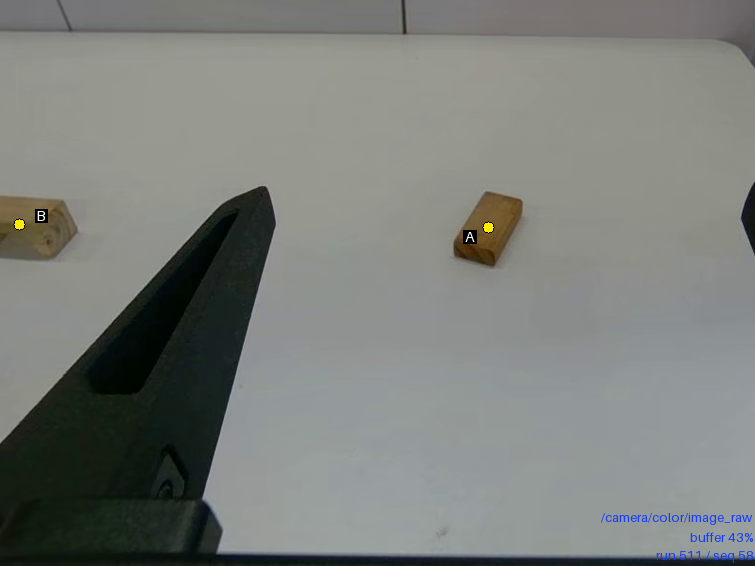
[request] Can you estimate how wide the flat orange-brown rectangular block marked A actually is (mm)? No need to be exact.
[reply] 30 mm
